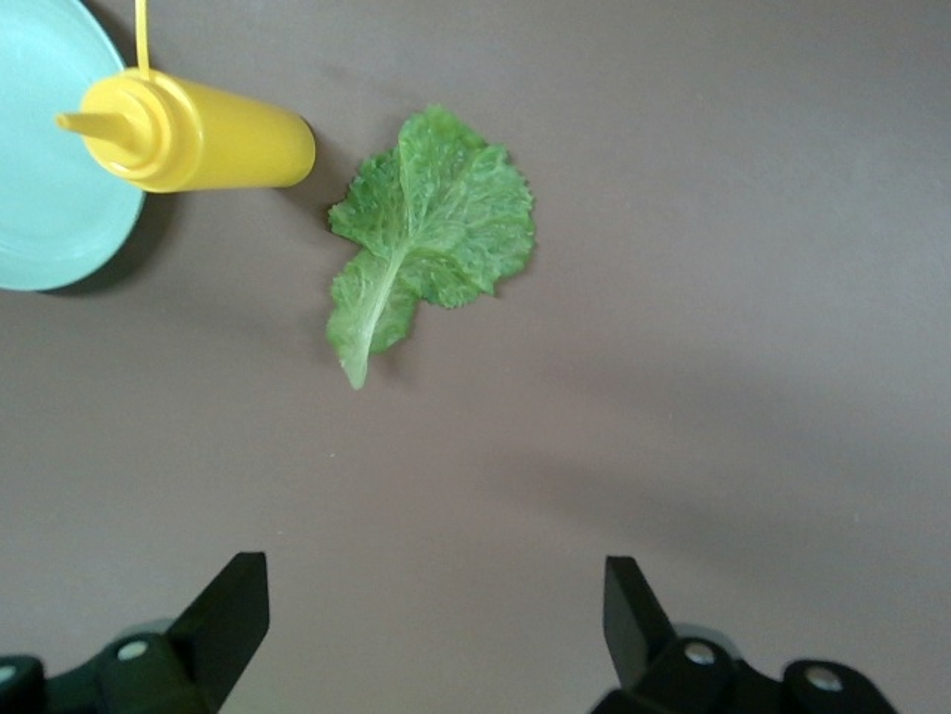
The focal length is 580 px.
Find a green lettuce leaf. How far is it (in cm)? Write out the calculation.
Position in the image: (437, 208)
Edge pixels: (332, 290), (510, 163)
Apparent span = sqrt((510 - 332)^2 + (290 - 163)^2) = 219 px
True span: about 13.6 cm
Distance = focal length * true span / apparent span = 580 * 13.6 / 219 = 36.0 cm
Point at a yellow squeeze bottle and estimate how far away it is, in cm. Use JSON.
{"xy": [167, 133], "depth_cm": 22.3}
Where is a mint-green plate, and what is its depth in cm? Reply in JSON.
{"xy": [67, 211], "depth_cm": 38.1}
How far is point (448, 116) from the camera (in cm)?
34.1
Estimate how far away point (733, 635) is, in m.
0.441
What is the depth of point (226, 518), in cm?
44.7
